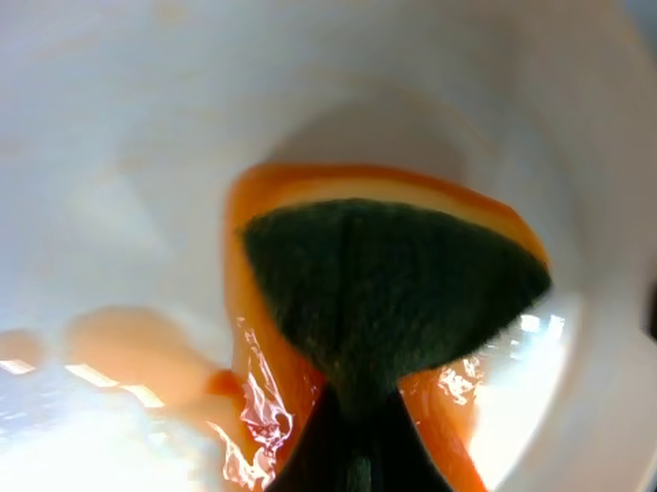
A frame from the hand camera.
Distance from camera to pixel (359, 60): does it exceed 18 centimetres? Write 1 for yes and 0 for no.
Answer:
0
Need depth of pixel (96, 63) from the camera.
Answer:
8.3 centimetres, roughly.
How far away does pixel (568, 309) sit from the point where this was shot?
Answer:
Maybe 11.4 centimetres.
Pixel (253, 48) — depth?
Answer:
8.8 centimetres.
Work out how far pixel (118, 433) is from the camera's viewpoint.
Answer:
Depth: 9.9 centimetres.
